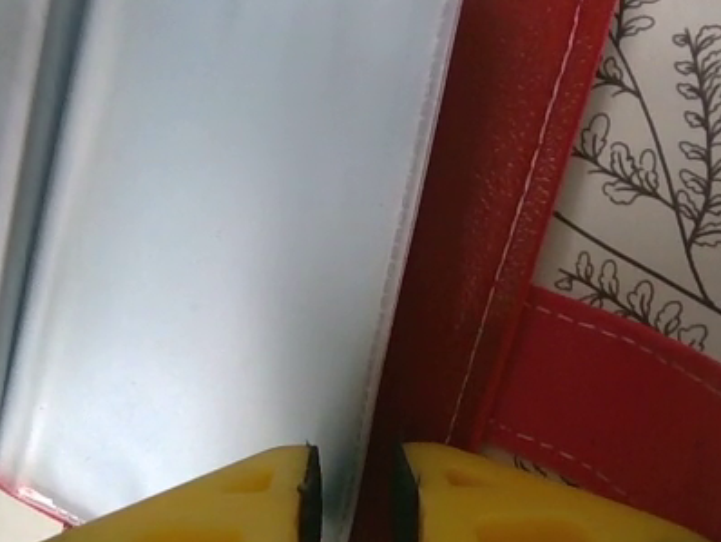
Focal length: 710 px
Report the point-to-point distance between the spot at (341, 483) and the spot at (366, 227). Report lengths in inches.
I'd say 1.3 inches.
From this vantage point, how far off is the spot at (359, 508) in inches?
Roughly 3.9 inches.
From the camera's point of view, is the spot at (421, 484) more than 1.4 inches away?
yes
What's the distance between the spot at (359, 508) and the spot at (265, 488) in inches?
It's about 0.9 inches.
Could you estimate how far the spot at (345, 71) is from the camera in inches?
Around 3.3 inches.
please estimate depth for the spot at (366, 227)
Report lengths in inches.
3.3 inches or so.
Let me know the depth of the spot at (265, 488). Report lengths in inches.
Around 3.2 inches.
